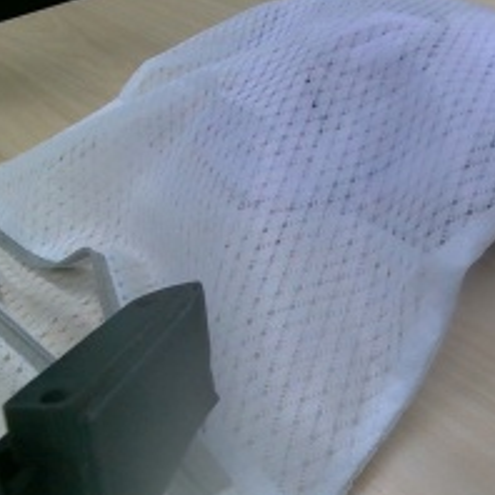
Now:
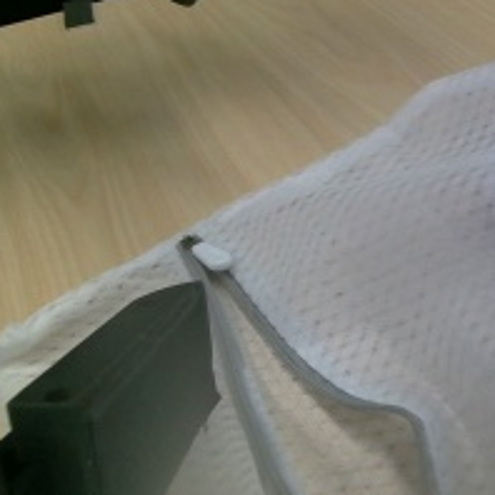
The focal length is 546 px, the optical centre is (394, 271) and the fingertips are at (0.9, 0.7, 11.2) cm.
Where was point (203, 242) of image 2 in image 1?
out of view
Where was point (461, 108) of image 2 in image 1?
[168, 74]
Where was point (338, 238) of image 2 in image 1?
[66, 172]
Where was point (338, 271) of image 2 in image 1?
[63, 191]
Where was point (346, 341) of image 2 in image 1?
[69, 235]
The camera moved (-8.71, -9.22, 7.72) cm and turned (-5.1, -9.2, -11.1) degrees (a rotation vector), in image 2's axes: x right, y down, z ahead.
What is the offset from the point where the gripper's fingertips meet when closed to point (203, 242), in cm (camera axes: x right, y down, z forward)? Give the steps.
Same point in image 1: out of view, so can't triangulate
Depth by eye ≈ 23.9 cm
Right of the camera = (x − centre x) × depth / focal length = (203 − 394) × 23.9 / 546 = -8.4 cm
Down from the camera = (y − centre y) × depth / focal length = (242 − 271) × 23.9 / 546 = -1.3 cm
From the fingertips = (right, down, depth) − fingertips = (-8.4, -1.3, 23.9) − (0.9, 0.7, 11.2) = (-9.3, -2.0, 12.7) cm
Between the fingers? no
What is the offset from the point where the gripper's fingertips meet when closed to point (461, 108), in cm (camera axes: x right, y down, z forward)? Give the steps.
Same point in image 1: (168, 74)
Lens distortion: small
Without the rotation = (168, 74) rotated by (5.1, 9.2, 11.1) degrees = (303, -4)
Disparity in x = 303 − 461 = -158 px
Pixels from centre = 303 − 394 = -91 px
Depth = (focal length × move right − pixels from centre × move ahead) / disparity = (546 × (-8.71) − (-91) × 7.72) / (-158) = (-4755.66 − (-702.52)) / (-158) = -4053.14 / (-158) = 25.7 cm
Right of the camera = (x − centre x) × depth / focal length = (461 − 394) × 25.7 / 546 = 3.2 cm
Down from the camera = (y − centre y) × depth / focal length = (108 − 271) × 25.7 / 546 = -7.7 cm
From the fingertips = (right, down, depth) − fingertips = (3.2, -7.7, 25.7) − (0.9, 0.7, 11.2) = (2.3, -8.4, 14.5) cm
Between the fingers? no
